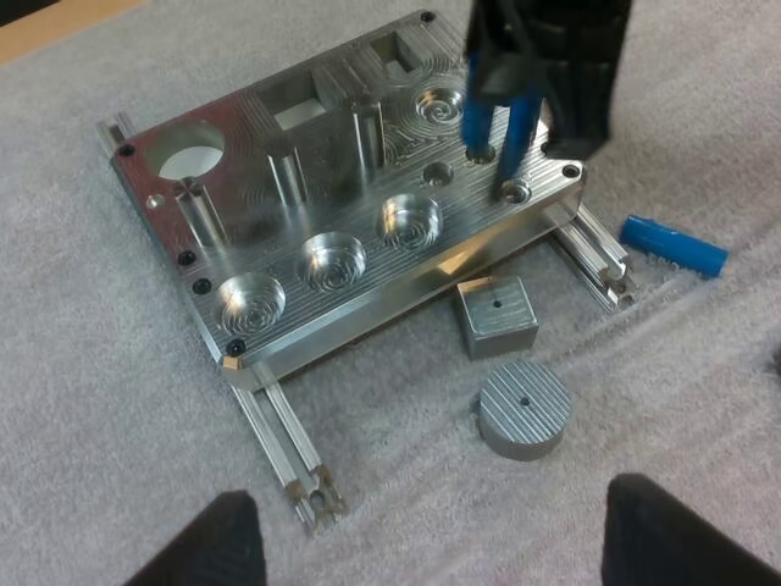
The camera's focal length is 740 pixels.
(1) What's the actual width across the square block seen at (494, 310)? I need it in cm.
Solution: 4.1
